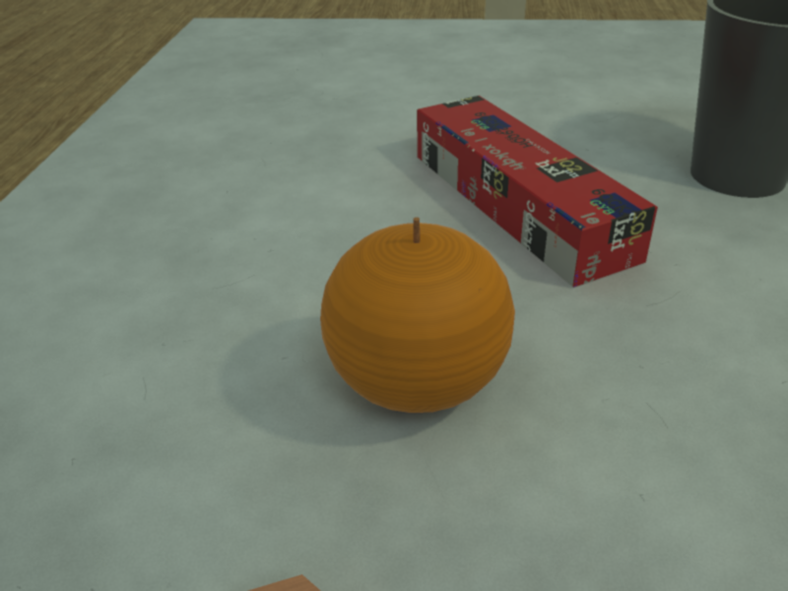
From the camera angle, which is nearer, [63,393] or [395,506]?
[395,506]

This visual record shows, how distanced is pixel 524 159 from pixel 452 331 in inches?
7.28

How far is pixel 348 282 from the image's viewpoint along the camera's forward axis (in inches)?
11.06

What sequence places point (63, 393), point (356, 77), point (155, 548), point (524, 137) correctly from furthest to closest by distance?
1. point (356, 77)
2. point (524, 137)
3. point (63, 393)
4. point (155, 548)

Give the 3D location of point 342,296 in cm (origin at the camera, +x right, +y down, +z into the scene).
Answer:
(-2.0, 0.1, 28.0)

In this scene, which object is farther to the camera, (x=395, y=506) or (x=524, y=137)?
(x=524, y=137)

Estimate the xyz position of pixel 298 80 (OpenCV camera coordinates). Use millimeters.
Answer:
(-80, -182, 627)

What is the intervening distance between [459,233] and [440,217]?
5.72 inches

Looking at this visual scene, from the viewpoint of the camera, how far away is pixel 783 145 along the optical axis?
0.425 m

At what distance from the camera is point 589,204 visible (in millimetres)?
378

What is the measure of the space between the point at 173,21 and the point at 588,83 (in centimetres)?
334.5

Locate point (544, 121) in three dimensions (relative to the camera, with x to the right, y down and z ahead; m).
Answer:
(0.111, -0.128, 0.547)

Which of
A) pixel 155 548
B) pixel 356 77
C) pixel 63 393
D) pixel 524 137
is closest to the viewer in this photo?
pixel 155 548

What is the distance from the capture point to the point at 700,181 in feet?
1.523

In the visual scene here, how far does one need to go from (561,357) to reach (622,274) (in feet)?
0.254

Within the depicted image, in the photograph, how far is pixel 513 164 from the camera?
1.362 ft

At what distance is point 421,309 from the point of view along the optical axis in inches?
10.50

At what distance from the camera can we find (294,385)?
32.7 cm

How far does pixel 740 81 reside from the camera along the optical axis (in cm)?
40.9

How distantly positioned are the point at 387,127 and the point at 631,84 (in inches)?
8.32

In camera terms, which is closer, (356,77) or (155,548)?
(155,548)

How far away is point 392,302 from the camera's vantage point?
0.268 m

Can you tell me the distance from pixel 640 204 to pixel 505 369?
0.388 ft
